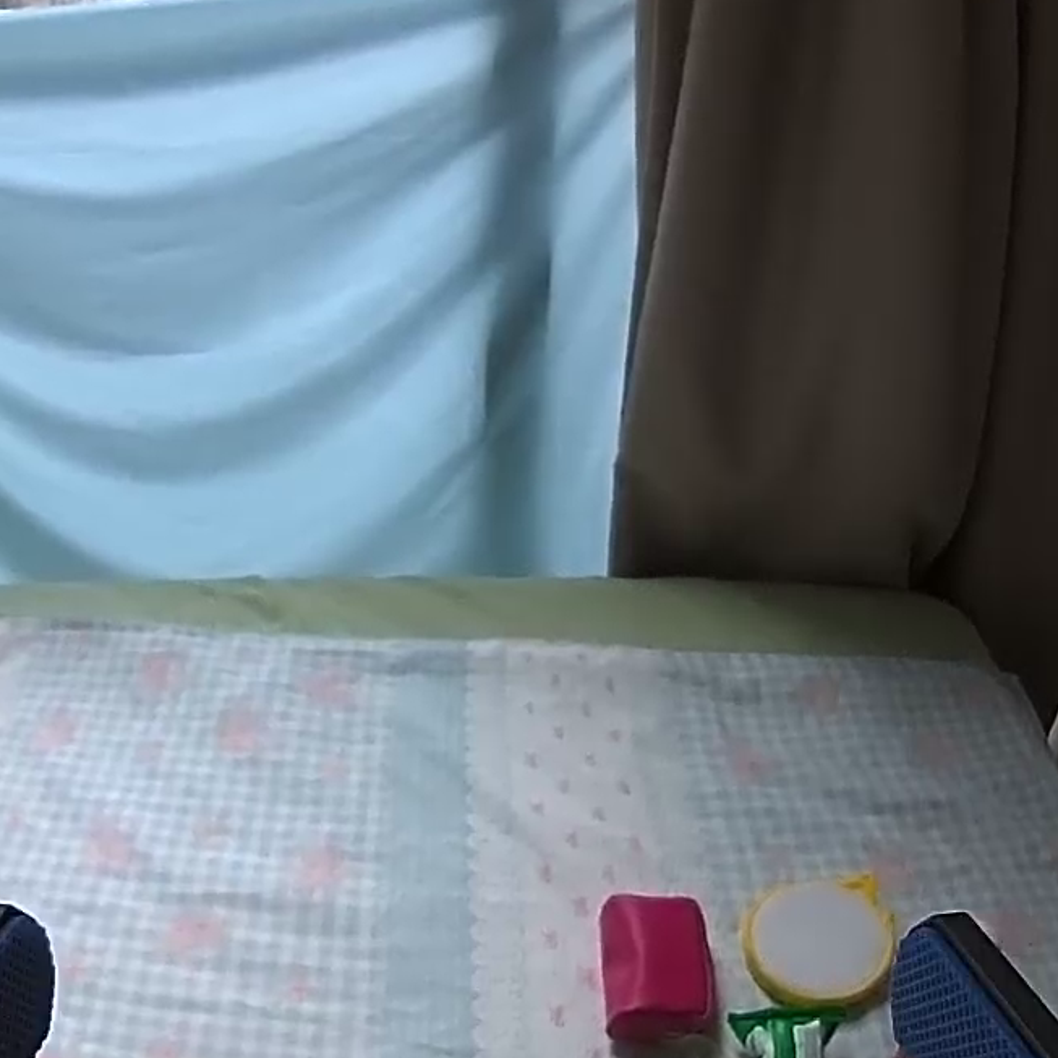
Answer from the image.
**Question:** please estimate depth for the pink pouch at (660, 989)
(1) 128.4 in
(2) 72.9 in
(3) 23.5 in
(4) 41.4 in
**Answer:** (3) 23.5 in

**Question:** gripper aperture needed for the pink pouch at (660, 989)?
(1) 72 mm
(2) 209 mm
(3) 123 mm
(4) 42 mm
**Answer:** (1) 72 mm

